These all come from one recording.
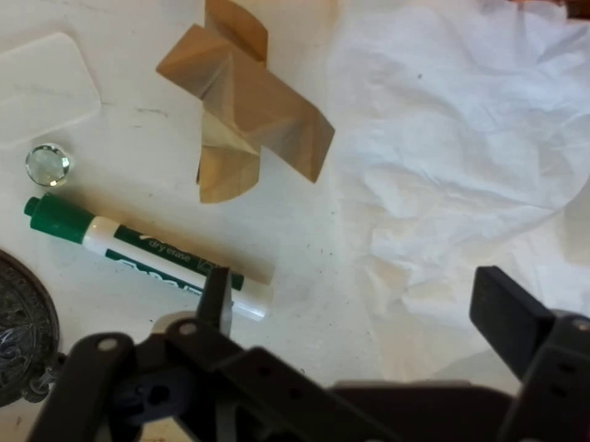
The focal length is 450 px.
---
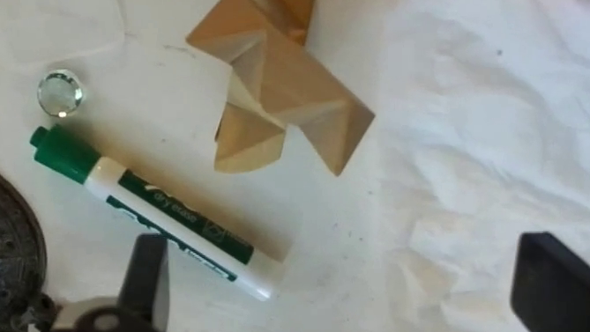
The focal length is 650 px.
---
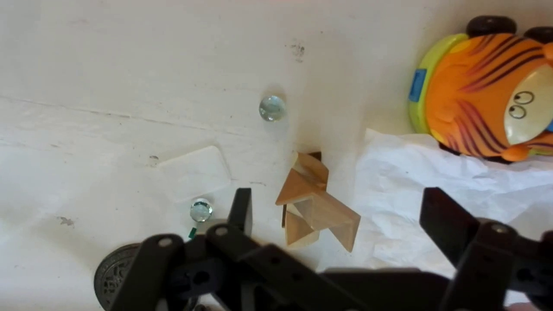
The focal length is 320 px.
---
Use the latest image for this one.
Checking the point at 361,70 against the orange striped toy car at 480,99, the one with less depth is the orange striped toy car at 480,99.
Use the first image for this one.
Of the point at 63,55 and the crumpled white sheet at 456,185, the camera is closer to the point at 63,55.
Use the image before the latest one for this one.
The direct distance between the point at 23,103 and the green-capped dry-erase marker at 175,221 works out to 82 mm.
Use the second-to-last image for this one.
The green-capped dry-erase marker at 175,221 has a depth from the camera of 263 mm.
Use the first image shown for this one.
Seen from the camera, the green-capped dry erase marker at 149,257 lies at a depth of 204 mm.
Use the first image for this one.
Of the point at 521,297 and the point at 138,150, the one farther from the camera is the point at 138,150.
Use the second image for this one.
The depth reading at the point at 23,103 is 265 mm.
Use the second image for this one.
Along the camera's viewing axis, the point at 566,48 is 230 mm out.
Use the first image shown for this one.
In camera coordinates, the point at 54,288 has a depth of 219 mm.
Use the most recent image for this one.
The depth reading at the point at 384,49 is 230 mm.
